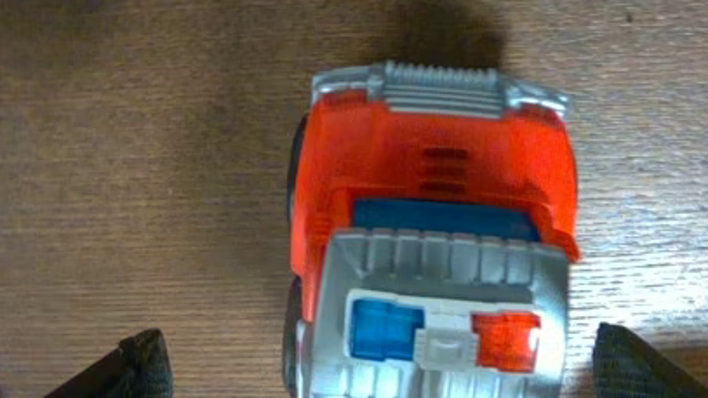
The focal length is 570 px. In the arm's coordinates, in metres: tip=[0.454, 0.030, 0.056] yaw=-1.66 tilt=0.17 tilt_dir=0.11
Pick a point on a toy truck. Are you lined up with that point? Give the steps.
Toy truck: pixel (434, 251)
Spot straight below the gripper: (364, 361)
Error right in the image ≈ 0.010 m
Error up in the image ≈ 0.021 m
Image right, in the arm's axes = (cos(yaw), sin(yaw)) = (cos(-1.66), sin(-1.66)) = (-0.089, -0.996)
Image up, in the arm's axes = (-sin(yaw), cos(yaw)) = (0.996, -0.089)
Move = error right × image right + error up × image up = 0.010 × (-0.089, -0.996) + 0.021 × (0.996, -0.089) = (0.020, -0.012) m
New position = tip + move = (0.454, 0.030) + (0.020, -0.012) = (0.474, 0.018) m
Distance to move = √(0.020² + (-0.012)²) = 0.023 m
Lined up (within 0.02 m)? 0.023 ≥ 0.02, so no
